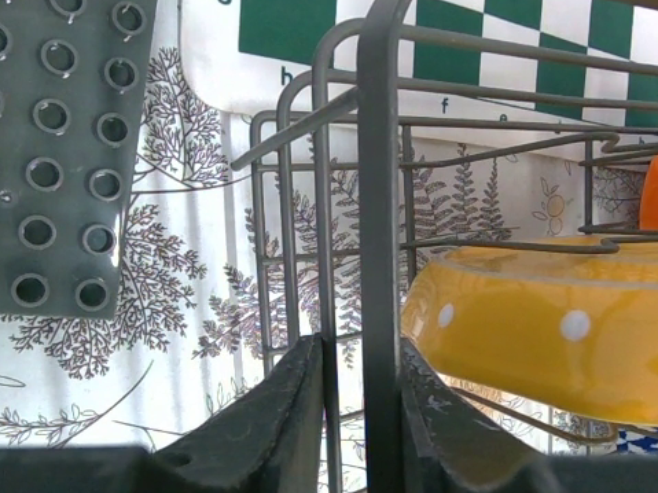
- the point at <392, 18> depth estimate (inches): 3.8
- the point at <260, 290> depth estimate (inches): 8.4
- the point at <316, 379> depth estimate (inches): 4.5
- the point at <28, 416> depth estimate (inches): 7.1
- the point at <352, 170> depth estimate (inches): 9.1
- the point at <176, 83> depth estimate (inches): 7.6
